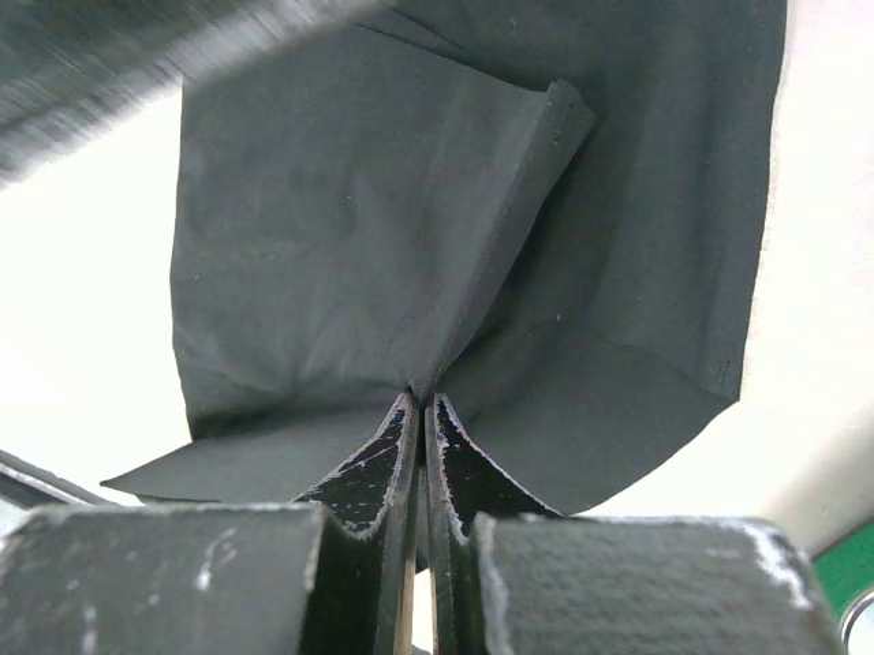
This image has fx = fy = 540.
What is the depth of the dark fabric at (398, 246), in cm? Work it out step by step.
Actual span ~ 17.6 cm
Edges: (176, 239), (756, 259)
Span in the image = sqrt((756 - 176)**2 + (259 - 239)**2) = 580 px
Distance = focal length * actual span / span in the image = 540 * 17.6 / 580 = 16.4 cm
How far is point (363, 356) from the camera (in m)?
0.17
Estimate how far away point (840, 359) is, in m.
0.14
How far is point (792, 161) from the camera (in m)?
0.13
